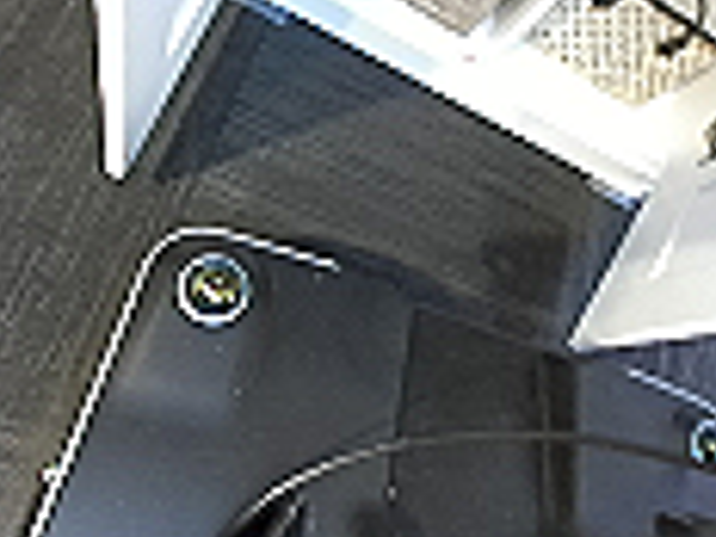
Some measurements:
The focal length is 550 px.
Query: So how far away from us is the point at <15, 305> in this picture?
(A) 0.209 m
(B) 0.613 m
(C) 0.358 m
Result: B
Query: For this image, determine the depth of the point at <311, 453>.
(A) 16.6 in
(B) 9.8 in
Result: A
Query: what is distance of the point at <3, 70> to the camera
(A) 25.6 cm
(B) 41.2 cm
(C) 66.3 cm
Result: C
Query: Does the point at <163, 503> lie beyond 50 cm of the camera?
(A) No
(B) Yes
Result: A
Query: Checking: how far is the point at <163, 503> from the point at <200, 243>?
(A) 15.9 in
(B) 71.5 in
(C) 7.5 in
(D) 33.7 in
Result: C
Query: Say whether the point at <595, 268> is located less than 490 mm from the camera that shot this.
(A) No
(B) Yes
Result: A
